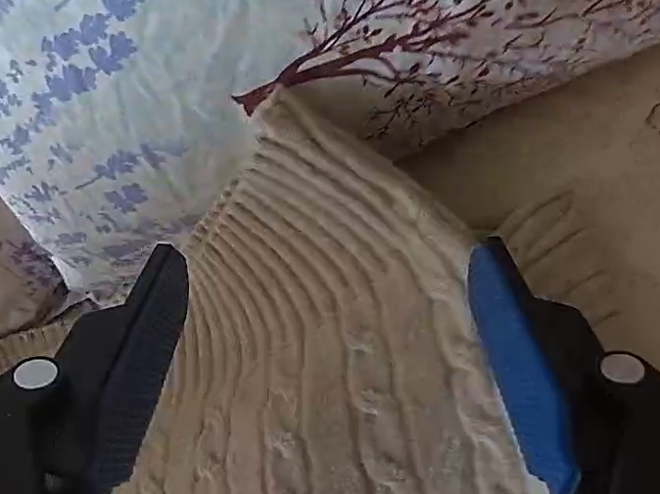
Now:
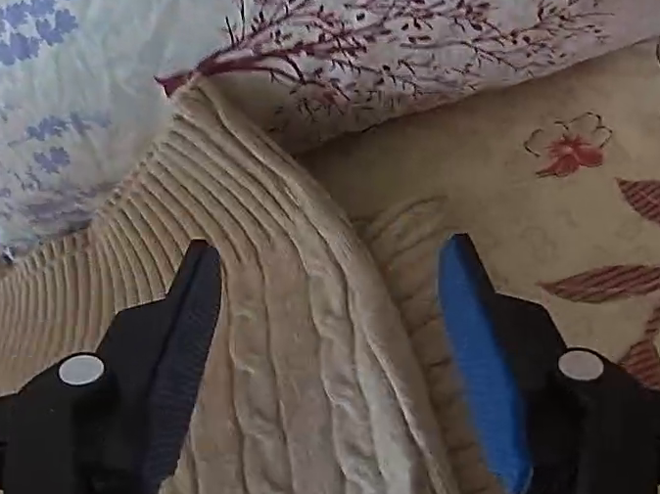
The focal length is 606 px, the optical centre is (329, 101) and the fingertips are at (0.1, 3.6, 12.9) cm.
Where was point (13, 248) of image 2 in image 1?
[96, 292]
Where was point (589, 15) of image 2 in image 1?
out of view
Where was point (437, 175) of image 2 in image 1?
[555, 167]
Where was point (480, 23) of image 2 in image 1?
out of view
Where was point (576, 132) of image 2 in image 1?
out of view
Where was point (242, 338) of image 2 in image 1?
[361, 375]
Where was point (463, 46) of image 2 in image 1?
[574, 19]
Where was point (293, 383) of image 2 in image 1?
[425, 422]
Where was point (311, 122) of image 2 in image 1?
[411, 124]
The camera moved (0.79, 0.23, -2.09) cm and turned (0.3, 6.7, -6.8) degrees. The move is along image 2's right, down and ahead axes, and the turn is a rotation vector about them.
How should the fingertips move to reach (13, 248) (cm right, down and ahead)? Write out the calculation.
In image 1: (96, 292)
Lens distortion: too large to triangulate
Estimated depth ≈ 25.3 cm
Right of the camera ≈ -15.0 cm
Down from the camera ≈ 7.0 cm
Offset = (right, down, depth) - fingertips = (-15.0, 7.0, 25.3) - (0.1, 3.6, 12.9) = (-15.1, 3.4, 12.4) cm
Between the fingers? no
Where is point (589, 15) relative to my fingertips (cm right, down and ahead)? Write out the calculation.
In image 1: out of view, so can't triangulate
Estimated depth ≈ 16.0 cm
Right of the camera ≈ 7.4 cm
Down from the camera ≈ -2.5 cm
Offset = (right, down, depth) - fingertips = (7.4, -2.5, 16.0) - (0.1, 3.6, 12.9) = (7.3, -6.1, 3.1) cm
Between the fingers? no
